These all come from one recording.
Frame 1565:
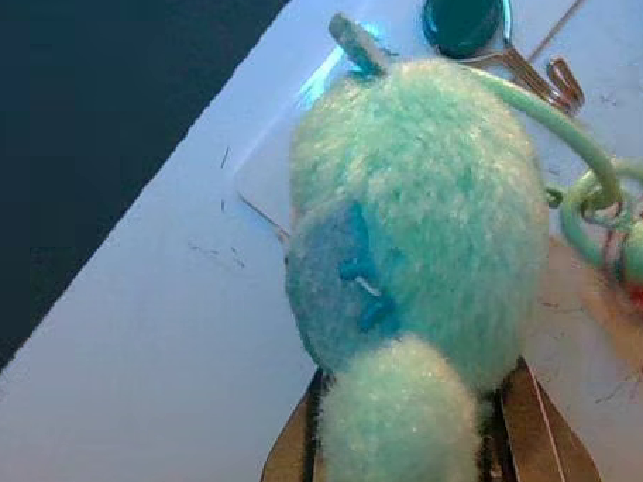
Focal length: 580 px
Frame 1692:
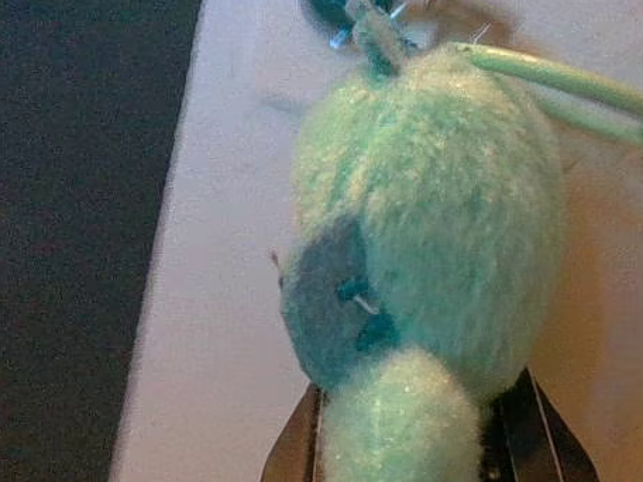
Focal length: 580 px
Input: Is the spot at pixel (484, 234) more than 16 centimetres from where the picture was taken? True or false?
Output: false
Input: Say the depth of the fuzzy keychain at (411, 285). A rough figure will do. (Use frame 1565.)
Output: 7 centimetres
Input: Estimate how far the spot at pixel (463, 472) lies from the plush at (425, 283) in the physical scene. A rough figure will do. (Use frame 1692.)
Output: 2 centimetres
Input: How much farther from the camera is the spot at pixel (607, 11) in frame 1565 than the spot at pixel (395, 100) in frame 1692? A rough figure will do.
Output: 2 centimetres
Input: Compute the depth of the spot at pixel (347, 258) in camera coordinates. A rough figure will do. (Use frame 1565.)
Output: 7 centimetres
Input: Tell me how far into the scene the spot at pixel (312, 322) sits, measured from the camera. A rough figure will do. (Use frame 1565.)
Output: 7 centimetres
